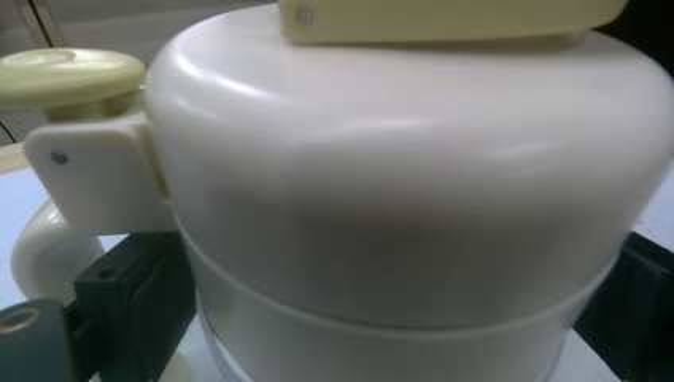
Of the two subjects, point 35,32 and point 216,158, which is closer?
point 216,158

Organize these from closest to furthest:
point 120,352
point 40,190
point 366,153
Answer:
point 366,153 → point 120,352 → point 40,190

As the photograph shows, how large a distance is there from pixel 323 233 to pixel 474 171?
1.8 cm

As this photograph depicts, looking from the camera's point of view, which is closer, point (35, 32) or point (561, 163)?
point (561, 163)

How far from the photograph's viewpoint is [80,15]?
3.428ft

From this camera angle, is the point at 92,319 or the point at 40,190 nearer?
the point at 92,319

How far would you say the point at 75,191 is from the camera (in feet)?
0.164

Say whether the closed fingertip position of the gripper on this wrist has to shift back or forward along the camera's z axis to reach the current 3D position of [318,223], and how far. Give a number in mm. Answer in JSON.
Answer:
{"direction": "back", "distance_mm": 73}

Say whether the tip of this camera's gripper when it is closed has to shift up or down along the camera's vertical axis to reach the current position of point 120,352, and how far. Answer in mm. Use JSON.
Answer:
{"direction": "down", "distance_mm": 20}

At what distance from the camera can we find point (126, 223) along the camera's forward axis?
0.054 meters

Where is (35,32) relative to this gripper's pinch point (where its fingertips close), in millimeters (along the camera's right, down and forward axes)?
(-883, -467, 880)

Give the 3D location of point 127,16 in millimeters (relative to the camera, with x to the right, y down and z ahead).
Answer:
(-690, -575, 1127)

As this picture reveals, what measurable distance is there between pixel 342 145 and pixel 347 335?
2.9cm

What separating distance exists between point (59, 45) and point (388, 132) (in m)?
1.380

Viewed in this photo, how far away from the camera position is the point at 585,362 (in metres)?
0.127

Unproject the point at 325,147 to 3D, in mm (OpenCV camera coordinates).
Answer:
(-1, -5, 38)

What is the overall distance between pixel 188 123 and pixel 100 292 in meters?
0.033

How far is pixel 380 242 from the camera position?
0.133 feet

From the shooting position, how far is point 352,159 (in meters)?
0.037

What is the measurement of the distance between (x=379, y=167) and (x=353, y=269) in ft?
0.046

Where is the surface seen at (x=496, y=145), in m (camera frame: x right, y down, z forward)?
(0.018, -0.005, 0.038)

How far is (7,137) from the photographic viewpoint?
102.3 cm

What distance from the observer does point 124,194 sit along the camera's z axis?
51mm

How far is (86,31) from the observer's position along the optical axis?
1.069 meters

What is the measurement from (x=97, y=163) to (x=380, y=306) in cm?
4.4

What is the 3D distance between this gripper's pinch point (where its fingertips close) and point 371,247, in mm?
73

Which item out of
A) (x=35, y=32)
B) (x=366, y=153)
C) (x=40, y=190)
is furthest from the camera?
(x=35, y=32)
